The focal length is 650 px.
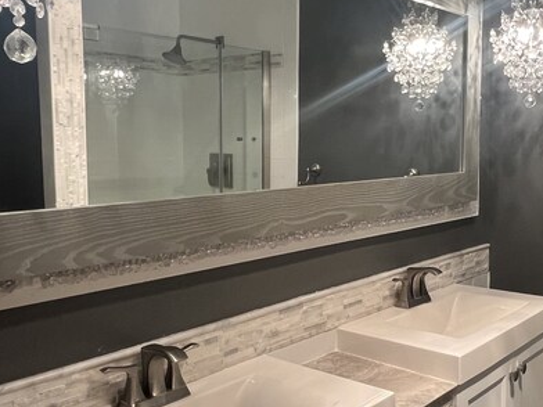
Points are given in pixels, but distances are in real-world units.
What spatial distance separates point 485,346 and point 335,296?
1.56 feet

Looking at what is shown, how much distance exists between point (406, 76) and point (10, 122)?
1471mm

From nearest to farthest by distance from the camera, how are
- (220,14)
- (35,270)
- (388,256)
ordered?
(35,270), (220,14), (388,256)

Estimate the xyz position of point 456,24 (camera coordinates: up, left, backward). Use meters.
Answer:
(0.71, -0.73, -2.52)

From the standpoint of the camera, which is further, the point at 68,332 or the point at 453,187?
the point at 453,187

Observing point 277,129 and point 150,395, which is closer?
point 150,395

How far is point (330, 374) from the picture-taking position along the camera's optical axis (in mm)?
1675

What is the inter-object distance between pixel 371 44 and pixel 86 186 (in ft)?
3.86

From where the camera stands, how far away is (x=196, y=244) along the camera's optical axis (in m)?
1.59

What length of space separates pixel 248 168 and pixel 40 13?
69 cm

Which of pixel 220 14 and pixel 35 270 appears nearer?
pixel 35 270

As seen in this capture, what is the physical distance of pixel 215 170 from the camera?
5.37 feet

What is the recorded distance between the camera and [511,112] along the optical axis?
2.69m

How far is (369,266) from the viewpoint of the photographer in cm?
218

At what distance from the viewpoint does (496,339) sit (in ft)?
6.10

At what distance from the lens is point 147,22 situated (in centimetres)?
148

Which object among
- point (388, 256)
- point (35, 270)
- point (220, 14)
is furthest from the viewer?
point (388, 256)

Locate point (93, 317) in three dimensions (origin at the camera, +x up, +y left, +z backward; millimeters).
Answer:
(-246, 380, -1438)

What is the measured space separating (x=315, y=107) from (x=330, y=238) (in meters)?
0.40

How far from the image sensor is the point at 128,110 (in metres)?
1.46

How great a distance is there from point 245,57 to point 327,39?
0.39m

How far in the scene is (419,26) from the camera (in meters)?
2.33

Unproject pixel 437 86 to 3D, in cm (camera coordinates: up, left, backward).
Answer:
(45, -64, -246)
